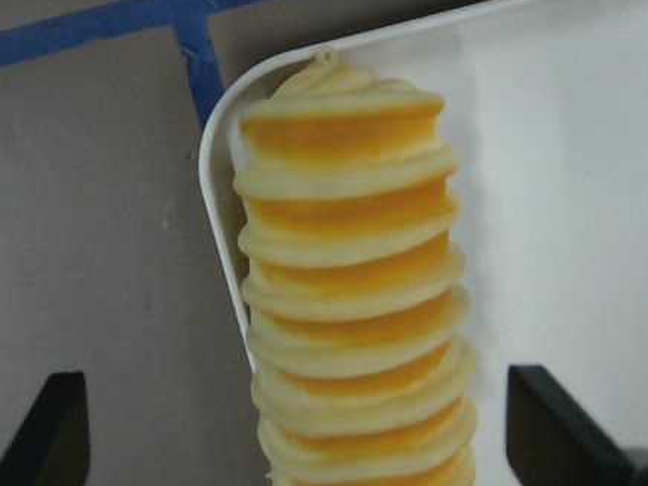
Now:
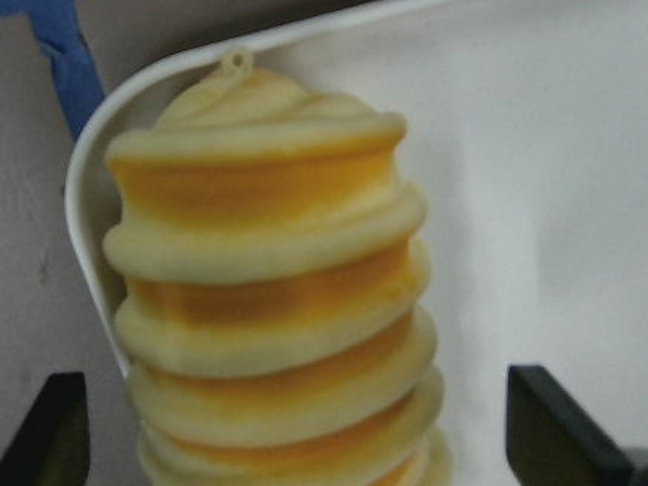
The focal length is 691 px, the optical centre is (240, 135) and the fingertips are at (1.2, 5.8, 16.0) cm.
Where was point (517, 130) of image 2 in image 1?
[519, 112]
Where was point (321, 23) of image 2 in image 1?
[383, 32]
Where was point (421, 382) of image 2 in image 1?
[455, 287]
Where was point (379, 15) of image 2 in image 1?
[423, 27]
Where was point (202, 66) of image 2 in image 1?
[302, 60]
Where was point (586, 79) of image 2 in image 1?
[566, 76]
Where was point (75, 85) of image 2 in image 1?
[202, 77]
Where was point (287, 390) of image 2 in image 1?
[366, 278]
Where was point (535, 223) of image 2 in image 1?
[534, 184]
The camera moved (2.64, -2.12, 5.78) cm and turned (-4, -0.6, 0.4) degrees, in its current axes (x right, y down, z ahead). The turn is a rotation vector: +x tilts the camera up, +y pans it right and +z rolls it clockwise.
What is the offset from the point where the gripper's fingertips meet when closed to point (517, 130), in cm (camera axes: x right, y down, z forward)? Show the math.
Same point in image 1: (519, 112)
Lens distortion: small
Corrected for the turn = (519, 112) rotated by (4, 0.6, -0.4) degrees = (529, 61)
Disparity in y = 61 - 130 = -69 px
Pixels from centre = 61 - 135 = -74 px
Depth = (focal length × move down - pixels from centre × move ahead) / disparity = (691 × (-2.12) - (-74) × 5.78) / (-69) = (-1464.92 - (-427.72)) / (-69) = -1037.2 / (-69) = 15.0 cm
Right of the camera = (x - centre x) × depth / focal length = (517 - 240) × 15.0 / 691 = 6.0 cm
Down from the camera = (y - centre y) × depth / focal length = (130 - 135) × 15.0 / 691 = -0.1 cm
From the fingertips = (right, down, depth) - fingertips = (6.0, -0.1, 15.0) - (1.2, 5.8, 16.0) = (4.8, -5.9, -1.0) cm
Would the fingertips close on that exact spot? no
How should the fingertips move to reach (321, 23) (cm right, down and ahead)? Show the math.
Same point in image 1: (383, 32)
Lens distortion: small
Corrected for the turn = (383, 32) rotated by (4, 0.6, -0.4) degrees = (392, -19)
Disparity in x = 392 - 321 = 71 px
Pixels from centre = 392 - 240 = 152 px
Depth = (focal length × move right - pixels from centre × move ahead) / disparity = (691 × 2.64 - 152 × 5.78) / 71 = (1824.24 - 878.56) / 71 = 945.68 / 71 = 13.3 cm
Right of the camera = (x - centre x) × depth / focal length = (321 - 240) × 13.3 / 691 = 1.6 cm
Down from the camera = (y - centre y) × depth / focal length = (23 - 135) × 13.3 / 691 = -2.2 cm
From the fingertips = (right, down, depth) - fingertips = (1.6, -2.2, 13.3) - (1.2, 5.8, 16.0) = (0.4, -8.0, -2.7) cm
Would the fingertips close on that exact spot? no
